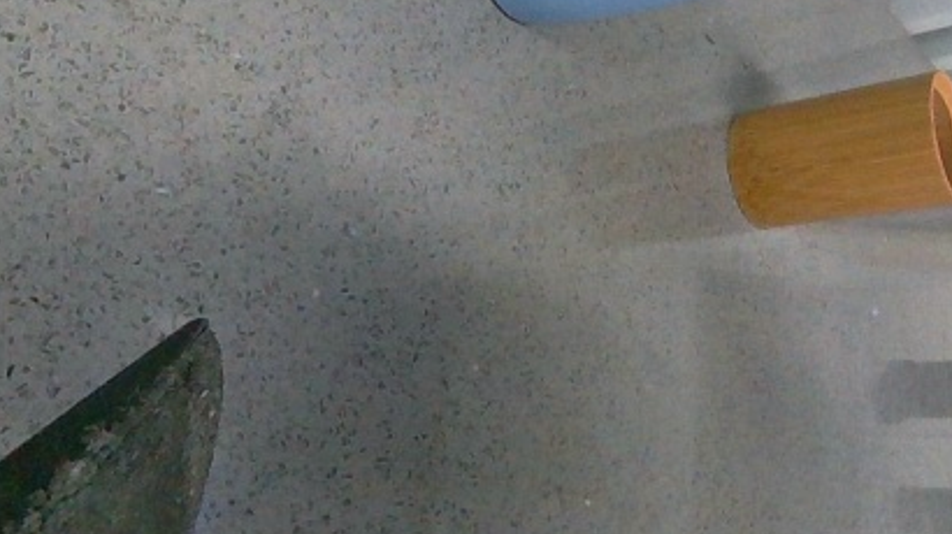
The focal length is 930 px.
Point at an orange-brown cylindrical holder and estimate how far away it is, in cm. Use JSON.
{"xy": [878, 149], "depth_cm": 53.0}
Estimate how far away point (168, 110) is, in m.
0.287
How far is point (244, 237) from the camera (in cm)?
30.2
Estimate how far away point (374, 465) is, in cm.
32.8
